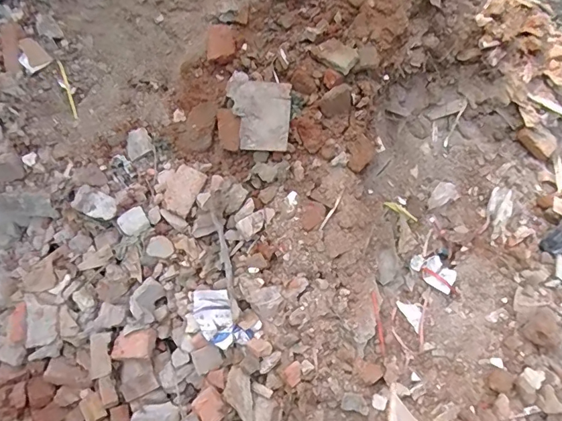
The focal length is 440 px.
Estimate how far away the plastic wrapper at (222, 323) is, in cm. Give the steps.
Edges: (191, 292), (246, 343)
Real size ≈ 20.0 cm
Size in the image = √((246 − 191)² + (343 − 292)²) = 75 px
Distance from the camera = focal length × real size ÷ size in the image = 440 × 20.0 ÷ 75 = 117.3 cm
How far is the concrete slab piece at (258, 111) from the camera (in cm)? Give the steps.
Edges: (242, 72), (242, 150)
Real size ≈ 22.1 cm
Size in the image = 150 − 72 = 78 px
Distance from the camera = focal length × real size ÷ size in the image = 440 × 22.1 ÷ 78 = 124.7 cm
